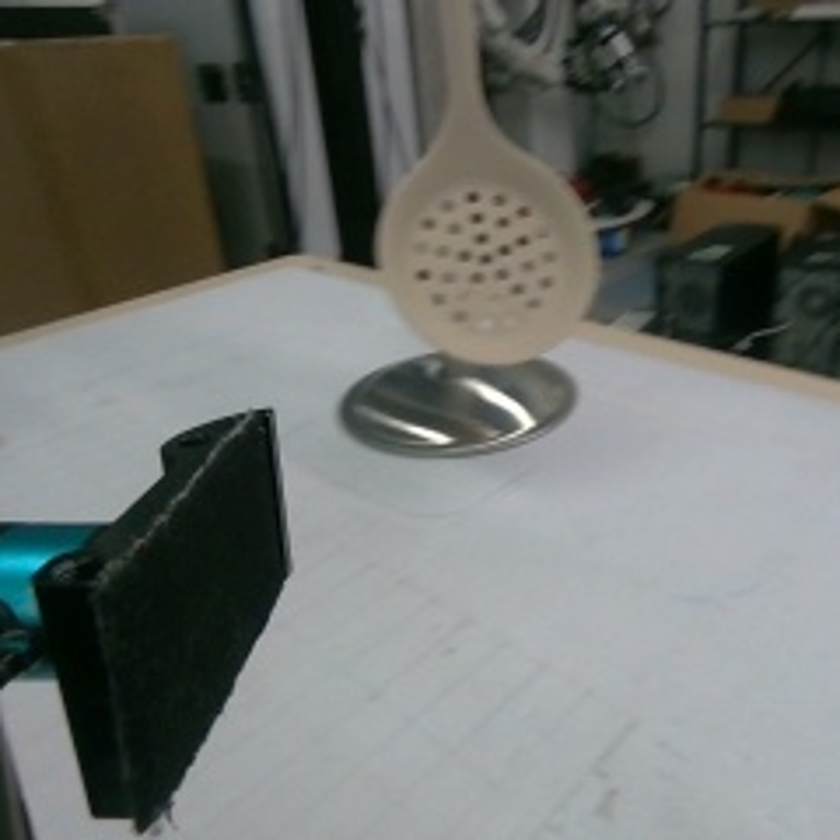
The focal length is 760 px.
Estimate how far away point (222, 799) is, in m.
0.234
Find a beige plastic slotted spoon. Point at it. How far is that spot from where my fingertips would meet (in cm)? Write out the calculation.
Where the fingertips would meet: at (570, 463), depth ≈ 11.2 cm
Beige plastic slotted spoon: at (488, 253), depth ≈ 43.6 cm
Forward = object depth - fingertip depth = 43.6 - 11.2 = 32.4 cm
Right of the fingertips ≈ -2.2 cm
Down from the fingertips ≈ -10.1 cm
Distance = √(forward² + right² + down²) = √(32.4² + (-2.2)² + (-10.1)²) = 34.0 cm
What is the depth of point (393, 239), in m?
0.427
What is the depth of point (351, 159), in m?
1.523
